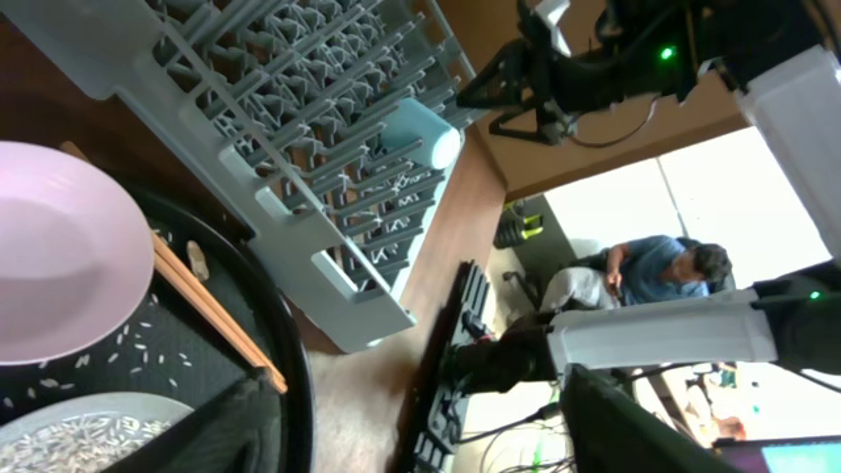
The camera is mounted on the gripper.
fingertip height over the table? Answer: approximately 27.6 centimetres
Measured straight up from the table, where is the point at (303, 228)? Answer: approximately 7.5 centimetres
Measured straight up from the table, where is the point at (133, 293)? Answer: approximately 3.8 centimetres
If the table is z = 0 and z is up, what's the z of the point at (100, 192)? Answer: approximately 4.2 centimetres
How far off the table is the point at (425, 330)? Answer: approximately 0.0 centimetres
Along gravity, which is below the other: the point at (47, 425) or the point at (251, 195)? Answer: the point at (47, 425)
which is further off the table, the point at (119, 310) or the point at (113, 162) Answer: the point at (119, 310)
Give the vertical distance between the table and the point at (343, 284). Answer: approximately 6.4 centimetres
